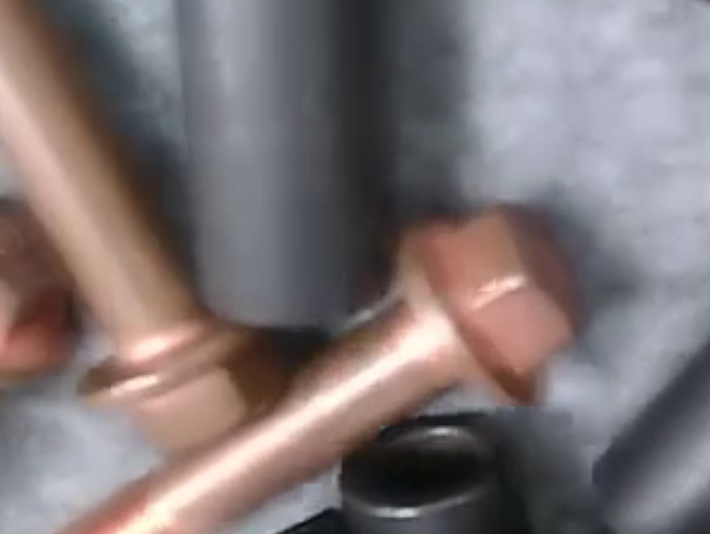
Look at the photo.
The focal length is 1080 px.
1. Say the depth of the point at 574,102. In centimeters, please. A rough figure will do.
10 centimeters.
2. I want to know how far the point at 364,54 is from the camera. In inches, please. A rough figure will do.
3 inches.
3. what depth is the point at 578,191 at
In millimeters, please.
101 millimeters.
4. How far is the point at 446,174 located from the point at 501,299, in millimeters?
17 millimeters.
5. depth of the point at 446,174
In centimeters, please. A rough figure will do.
10 centimeters.
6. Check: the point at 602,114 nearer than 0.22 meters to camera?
Yes.
